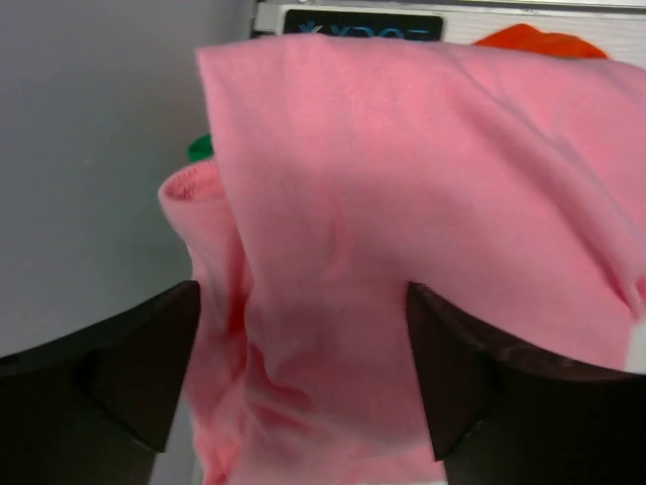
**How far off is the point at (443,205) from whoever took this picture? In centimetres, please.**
14.1 centimetres

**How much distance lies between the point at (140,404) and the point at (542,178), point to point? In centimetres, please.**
14.9 centimetres

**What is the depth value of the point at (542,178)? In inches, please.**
5.6 inches

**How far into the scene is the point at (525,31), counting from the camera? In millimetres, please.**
225 millimetres

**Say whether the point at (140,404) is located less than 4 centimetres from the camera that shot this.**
no

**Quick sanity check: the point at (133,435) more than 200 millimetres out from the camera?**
no

